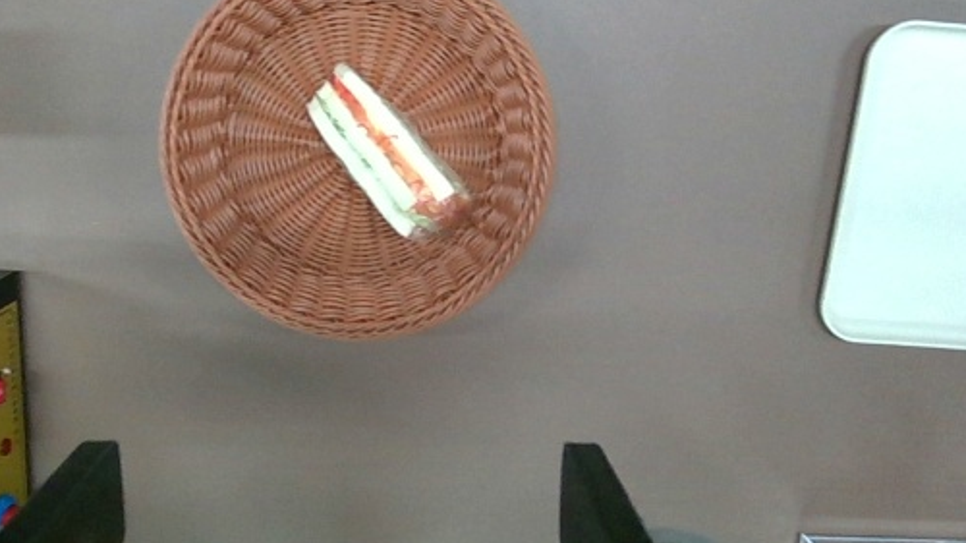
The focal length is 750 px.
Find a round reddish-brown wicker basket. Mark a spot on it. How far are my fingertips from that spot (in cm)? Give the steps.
Where the fingertips would meet: at (347, 455), depth ~ 16.3 cm
Round reddish-brown wicker basket: at (225, 128), depth ~ 59.0 cm
Ahead = object depth - fingertip depth = 59.0 - 16.3 = 42.7 cm
Right of the fingertips ~ -12.8 cm
Down from the fingertips ~ -12.0 cm
Total distance = sqrt(ahead**2 + right**2 + down**2) = sqrt(42.7**2 + (-12.8)**2 + (-12.0)**2) = 46.2 cm
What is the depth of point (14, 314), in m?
0.616
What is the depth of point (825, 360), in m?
0.643
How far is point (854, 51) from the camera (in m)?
0.593
